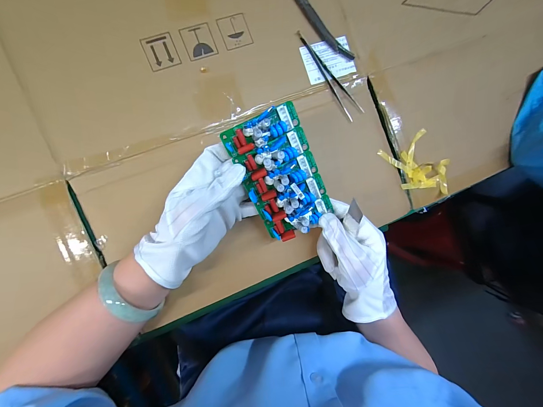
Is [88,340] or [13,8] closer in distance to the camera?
[88,340]

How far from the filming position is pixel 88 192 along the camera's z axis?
281 millimetres

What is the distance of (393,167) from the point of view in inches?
13.55

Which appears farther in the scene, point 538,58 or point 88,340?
point 538,58

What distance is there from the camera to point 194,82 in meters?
0.298

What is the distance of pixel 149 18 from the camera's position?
0.288m

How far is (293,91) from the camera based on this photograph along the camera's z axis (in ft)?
1.057

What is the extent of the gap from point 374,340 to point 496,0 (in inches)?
20.89

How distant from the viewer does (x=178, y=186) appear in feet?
0.777

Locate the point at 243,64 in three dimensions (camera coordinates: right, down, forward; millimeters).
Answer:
(-35, -177, 309)

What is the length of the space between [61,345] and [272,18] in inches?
16.75

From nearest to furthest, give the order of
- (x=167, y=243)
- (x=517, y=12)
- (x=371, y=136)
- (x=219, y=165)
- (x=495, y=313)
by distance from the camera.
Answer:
(x=167, y=243) < (x=219, y=165) < (x=371, y=136) < (x=517, y=12) < (x=495, y=313)

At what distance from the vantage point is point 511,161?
373 mm

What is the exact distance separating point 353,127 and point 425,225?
63.6cm

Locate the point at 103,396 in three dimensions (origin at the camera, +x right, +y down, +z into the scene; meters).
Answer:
(-0.161, 0.185, 0.234)

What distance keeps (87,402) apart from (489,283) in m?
0.842

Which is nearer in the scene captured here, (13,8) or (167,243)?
(167,243)

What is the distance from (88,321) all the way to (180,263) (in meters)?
0.106

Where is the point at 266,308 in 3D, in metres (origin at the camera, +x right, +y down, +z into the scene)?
(-0.008, 0.166, 0.386)

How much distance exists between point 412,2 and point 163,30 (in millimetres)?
341

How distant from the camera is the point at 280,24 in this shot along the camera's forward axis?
31.4 centimetres

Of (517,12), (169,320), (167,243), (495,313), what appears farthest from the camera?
(495,313)

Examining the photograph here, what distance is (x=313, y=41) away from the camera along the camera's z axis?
0.322 m
